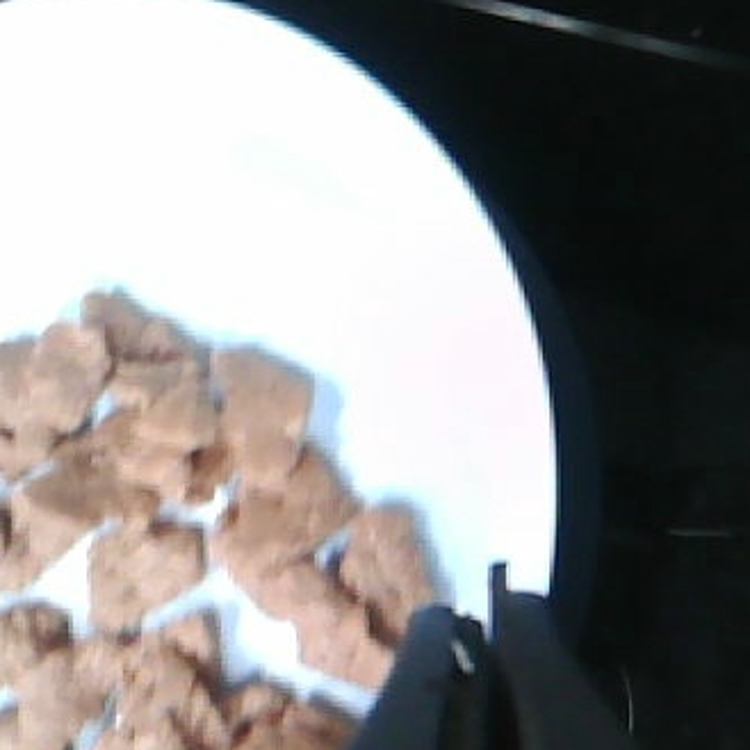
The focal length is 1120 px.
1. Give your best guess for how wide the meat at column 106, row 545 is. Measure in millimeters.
16 mm.
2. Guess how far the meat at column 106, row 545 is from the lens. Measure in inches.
8.3 in.
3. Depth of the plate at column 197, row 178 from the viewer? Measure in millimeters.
215 mm.
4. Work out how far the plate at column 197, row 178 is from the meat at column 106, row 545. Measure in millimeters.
71 mm.
